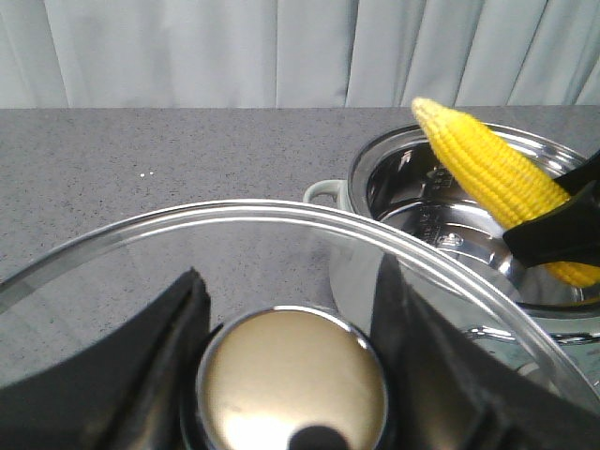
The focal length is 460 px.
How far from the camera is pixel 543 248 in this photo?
28.8cm

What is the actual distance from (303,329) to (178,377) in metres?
0.028

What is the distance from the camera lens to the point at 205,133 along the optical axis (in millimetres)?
683

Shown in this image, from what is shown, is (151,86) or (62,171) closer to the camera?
(62,171)

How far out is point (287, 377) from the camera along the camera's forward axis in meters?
0.095

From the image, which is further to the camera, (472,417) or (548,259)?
(548,259)

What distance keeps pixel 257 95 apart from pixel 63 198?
328mm

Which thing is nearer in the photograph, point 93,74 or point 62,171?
point 62,171

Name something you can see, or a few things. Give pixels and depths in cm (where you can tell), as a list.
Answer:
- glass lid [280,248]
- grey countertop [141,158]: 62.3 cm
- pot [423,234]
- corn [497,178]: 30.3 cm

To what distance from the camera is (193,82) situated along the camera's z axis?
2.342 feet

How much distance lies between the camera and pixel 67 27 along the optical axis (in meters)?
0.633

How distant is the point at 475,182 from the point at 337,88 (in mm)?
463

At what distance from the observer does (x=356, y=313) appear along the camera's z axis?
0.344 meters

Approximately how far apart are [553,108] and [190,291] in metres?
0.846

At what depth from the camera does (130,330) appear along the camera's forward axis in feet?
0.283

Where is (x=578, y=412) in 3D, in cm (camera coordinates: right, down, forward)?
(4.1, 3.1, 6.8)

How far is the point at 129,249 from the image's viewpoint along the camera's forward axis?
18.6cm

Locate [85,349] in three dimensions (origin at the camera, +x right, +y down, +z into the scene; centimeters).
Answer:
(-3.7, 2.5, 7.9)
